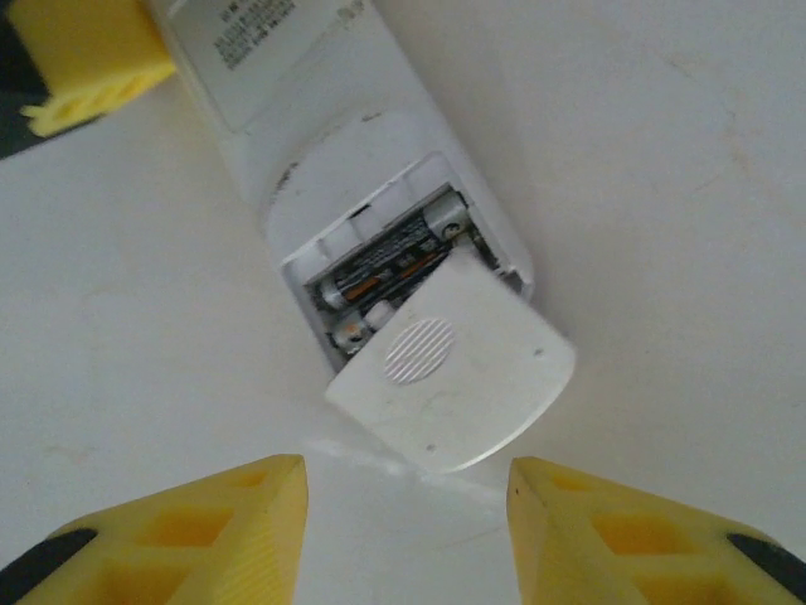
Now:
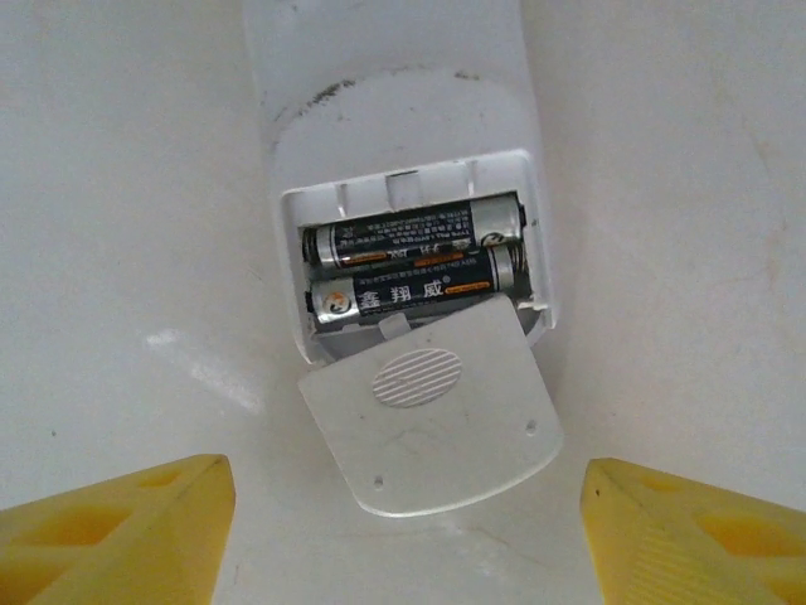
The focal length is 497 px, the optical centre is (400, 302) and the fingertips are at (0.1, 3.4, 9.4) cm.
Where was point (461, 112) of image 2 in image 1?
[378, 145]
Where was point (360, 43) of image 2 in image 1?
[293, 133]
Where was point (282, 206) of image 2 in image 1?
[284, 274]
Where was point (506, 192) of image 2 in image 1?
[443, 188]
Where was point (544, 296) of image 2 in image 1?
[505, 258]
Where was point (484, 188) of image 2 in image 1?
[423, 193]
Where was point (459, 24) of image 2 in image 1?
[351, 83]
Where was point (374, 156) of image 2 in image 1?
[331, 207]
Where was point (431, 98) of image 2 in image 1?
[353, 145]
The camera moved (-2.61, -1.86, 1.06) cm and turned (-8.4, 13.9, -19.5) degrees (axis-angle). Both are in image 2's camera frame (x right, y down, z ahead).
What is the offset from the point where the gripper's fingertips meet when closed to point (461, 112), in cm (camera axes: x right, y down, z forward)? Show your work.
In image 1: (378, 145)
Lens distortion: small
Corrected for the turn = (378, 145) rotated by (8.4, -13.9, 19.5) degrees = (324, 36)
Parallax in x = 324 - 461 = -137 px
Pixels from centre = 324 - 400 = -76 px
Depth = (focal length * move right - pixels from centre * move ahead) / parallax = (497 * (-2.61) - (-76) * 1.06) / (-137) = (-1297.17 - (-80.56)) / (-137) = -1216.61 / (-137) = 8.9 cm
Right of the camera = (x - centre x) * depth / focal length = (461 - 400) * 8.9 / 497 = 1.1 cm
Down from the camera = (y - centre y) * depth / focal length = (112 - 302) * 8.9 / 497 = -3.4 cm
From the fingertips = (right, down, depth) - fingertips = (1.1, -3.4, 8.9) - (0.1, 3.4, 9.4) = (1.0, -6.8, -0.5) cm
Between the fingers? no
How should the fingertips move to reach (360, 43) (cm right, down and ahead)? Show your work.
In image 1: (293, 133)
Lens distortion: small
Corrected for the turn = (293, 133) rotated by (8.4, -13.9, 19.5) degrees = (235, -22)
Parallax in x = 235 - 360 = -125 px
Pixels from centre = 235 - 400 = -165 px
Depth = (focal length * move right - pixels from centre * move ahead) / parallax = (497 * (-2.61) - (-165) * 1.06) / (-125) = (-1297.17 - (-174.9)) / (-125) = -1122.27 / (-125) = 9.0 cm
Right of the camera = (x - centre x) * depth / focal length = (360 - 400) * 9.0 / 497 = -0.7 cm
Down from the camera = (y - centre y) * depth / focal length = (43 - 302) * 9.0 / 497 = -4.7 cm
From the fingertips = (right, down, depth) - fingertips = (-0.7, -4.7, 9.0) - (0.1, 3.4, 9.4) = (-0.8, -8.1, -0.4) cm
Between the fingers? no
